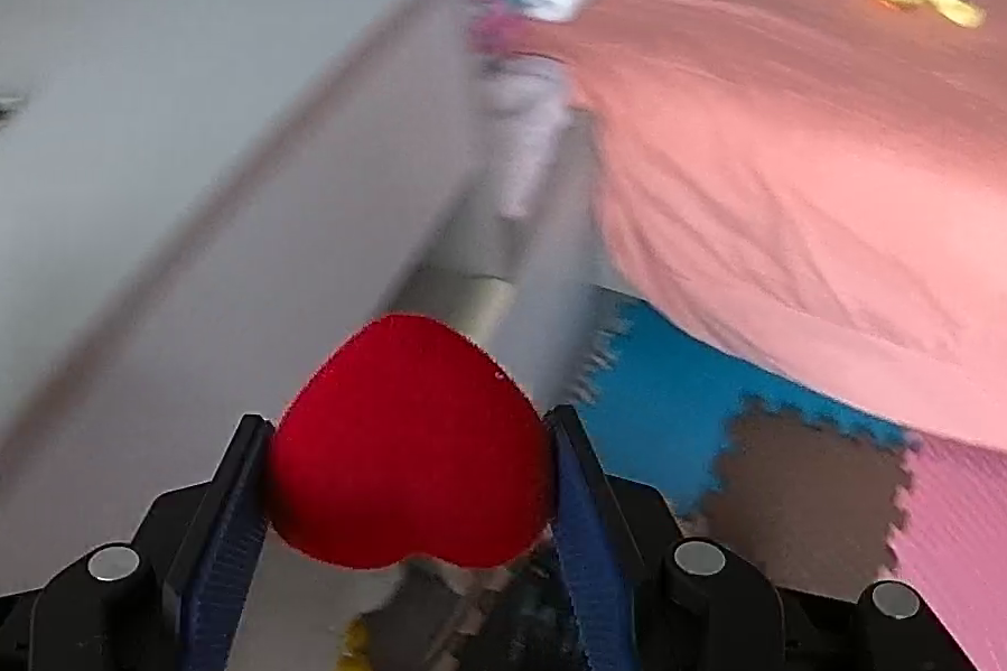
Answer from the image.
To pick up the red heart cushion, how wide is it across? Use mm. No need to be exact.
~45 mm
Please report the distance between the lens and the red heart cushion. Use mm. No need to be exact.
~105 mm
